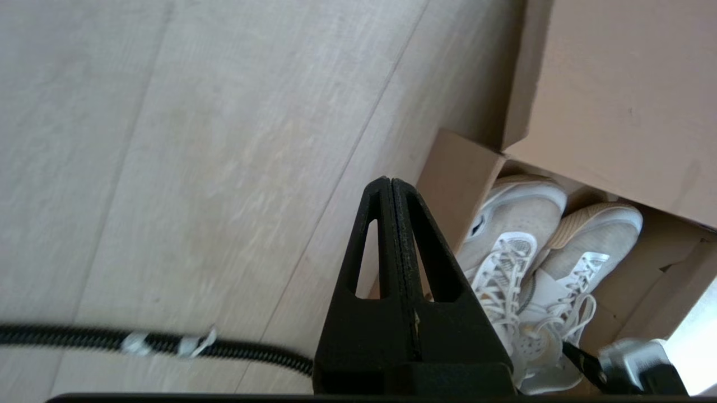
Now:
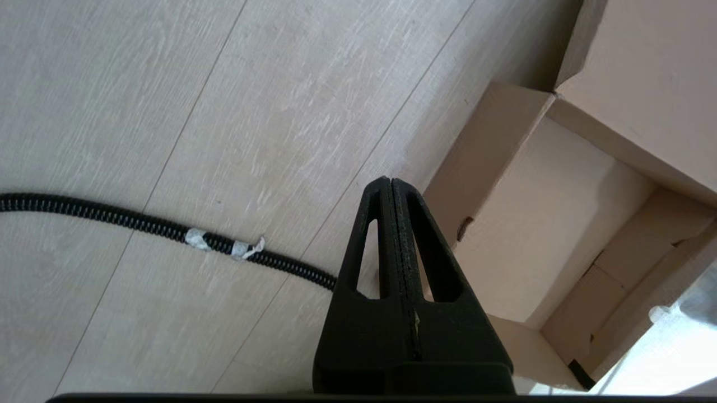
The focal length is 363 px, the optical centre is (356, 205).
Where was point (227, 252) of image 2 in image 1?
[174, 352]
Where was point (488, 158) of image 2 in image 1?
[439, 226]
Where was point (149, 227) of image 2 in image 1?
[79, 341]
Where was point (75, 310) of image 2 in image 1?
out of view
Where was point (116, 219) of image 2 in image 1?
[40, 340]
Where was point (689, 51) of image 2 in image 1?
[637, 87]
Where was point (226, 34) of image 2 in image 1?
[129, 128]
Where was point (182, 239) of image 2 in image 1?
[120, 349]
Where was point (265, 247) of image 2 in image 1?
[218, 337]
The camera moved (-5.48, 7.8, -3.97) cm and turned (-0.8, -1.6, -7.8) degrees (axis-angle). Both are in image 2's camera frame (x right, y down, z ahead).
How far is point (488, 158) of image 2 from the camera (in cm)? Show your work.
Same point in image 1: (439, 226)
Lens distortion: small
With the camera's turn undone = (439, 226) rotated by (0.8, 1.6, 7.8) degrees = (446, 233)
Parallax in y = 233 − 158 = 75 px
Pixels from centre = 233 − 205 = 28 px
Depth = (focal length × move down − pixels from centre × move ahead) ÷ parallax = (363 × 7.8 − 28 × (-3.97)) ÷ 75 = (2831.4 − (-111.16)) ÷ 75 = 2942.56 ÷ 75 = 39.2 cm
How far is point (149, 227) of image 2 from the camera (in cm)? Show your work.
Same point in image 1: (79, 341)
Lens distortion: small
With the camera's turn undone = (79, 341) rotated by (0.8, 1.6, 7.8) degrees = (81, 295)
Parallax in x = 81 − 149 = -68 px
Pixels from centre = 81 − 356 = -275 px
Depth = (focal length × move right − pixels from centre × move ahead) ÷ parallax = (363 × (-5.48) − (-275) × (-3.97)) ÷ (-68) = (-1989.24 − 1091.75) ÷ (-68) = -3080.99 ÷ (-68) = 45.3 cm
